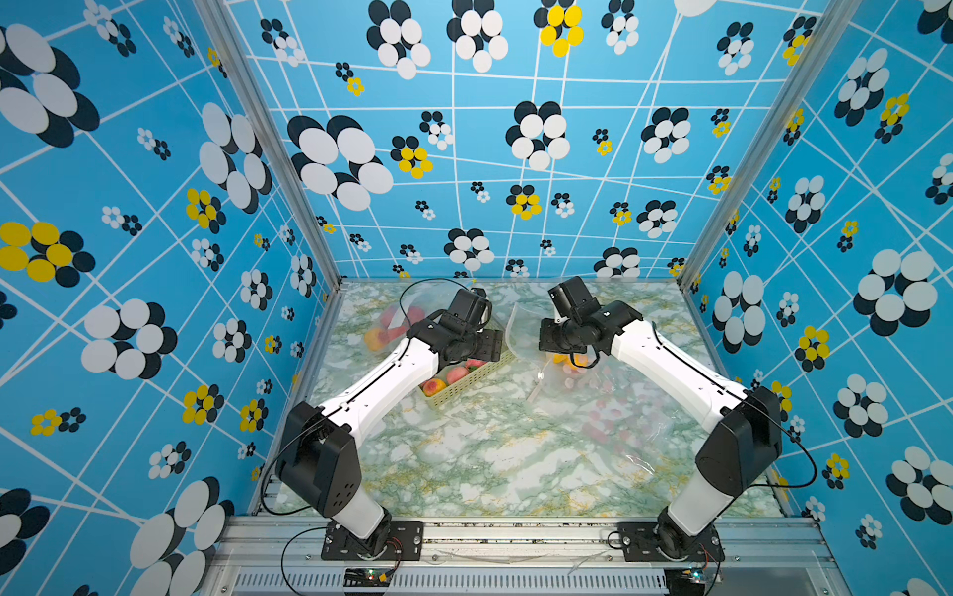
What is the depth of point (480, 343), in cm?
74.5
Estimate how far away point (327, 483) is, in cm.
43.0
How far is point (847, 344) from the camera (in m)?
0.708
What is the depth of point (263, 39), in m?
0.746
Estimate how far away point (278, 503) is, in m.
0.808
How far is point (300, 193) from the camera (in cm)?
99.8
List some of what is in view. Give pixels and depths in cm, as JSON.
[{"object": "aluminium base rail", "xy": [281, 556], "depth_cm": 68.7}, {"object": "pink peach front", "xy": [454, 374], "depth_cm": 94.1}]
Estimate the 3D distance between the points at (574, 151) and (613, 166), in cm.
11.5
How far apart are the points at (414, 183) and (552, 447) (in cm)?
77.0
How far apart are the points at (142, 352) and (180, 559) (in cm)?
39.1
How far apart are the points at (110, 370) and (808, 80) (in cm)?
137.8
